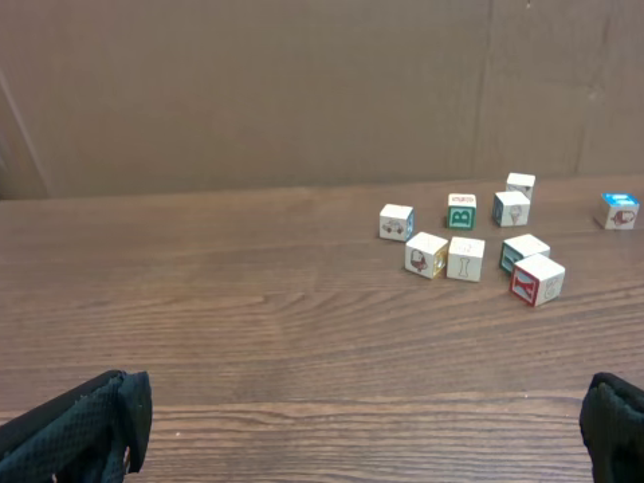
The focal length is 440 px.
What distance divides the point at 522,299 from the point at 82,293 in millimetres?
412

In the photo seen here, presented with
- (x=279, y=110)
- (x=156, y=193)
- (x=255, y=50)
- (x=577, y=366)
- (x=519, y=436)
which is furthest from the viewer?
(x=156, y=193)

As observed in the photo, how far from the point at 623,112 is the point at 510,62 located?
170 mm

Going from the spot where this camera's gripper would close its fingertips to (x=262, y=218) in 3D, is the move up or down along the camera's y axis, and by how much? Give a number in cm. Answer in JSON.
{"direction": "up", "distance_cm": 6.3}

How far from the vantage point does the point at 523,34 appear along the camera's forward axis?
0.493m

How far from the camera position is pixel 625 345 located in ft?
1.024

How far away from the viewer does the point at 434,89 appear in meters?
0.532

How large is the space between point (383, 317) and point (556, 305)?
14.8cm

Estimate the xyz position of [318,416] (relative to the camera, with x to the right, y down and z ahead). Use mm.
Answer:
(-2, 115, 286)

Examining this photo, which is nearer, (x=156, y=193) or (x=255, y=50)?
(x=255, y=50)

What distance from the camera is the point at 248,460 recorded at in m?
0.263

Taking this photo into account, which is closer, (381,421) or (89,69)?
(381,421)

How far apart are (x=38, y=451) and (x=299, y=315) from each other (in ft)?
1.024

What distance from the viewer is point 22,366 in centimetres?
35.3

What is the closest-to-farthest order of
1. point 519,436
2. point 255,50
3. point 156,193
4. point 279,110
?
point 519,436 < point 255,50 < point 279,110 < point 156,193

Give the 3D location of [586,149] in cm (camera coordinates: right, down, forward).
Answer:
(35.7, -12.4, 56.3)

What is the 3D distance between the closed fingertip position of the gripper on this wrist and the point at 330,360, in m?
0.240

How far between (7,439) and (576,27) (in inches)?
23.99

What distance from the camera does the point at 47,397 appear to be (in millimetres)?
323

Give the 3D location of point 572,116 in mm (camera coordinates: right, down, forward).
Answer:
(322, -162, 540)

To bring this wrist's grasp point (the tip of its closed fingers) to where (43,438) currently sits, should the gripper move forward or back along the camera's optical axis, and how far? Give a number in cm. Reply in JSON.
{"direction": "back", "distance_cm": 2.6}

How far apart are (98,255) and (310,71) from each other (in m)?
0.324

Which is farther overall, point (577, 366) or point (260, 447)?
point (577, 366)

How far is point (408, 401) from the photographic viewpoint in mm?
289

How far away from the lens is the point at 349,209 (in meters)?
0.551

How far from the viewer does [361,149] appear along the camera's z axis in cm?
58.0

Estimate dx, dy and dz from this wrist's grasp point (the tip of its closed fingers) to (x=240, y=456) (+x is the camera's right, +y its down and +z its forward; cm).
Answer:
(-5.4, 9.6, 17.1)
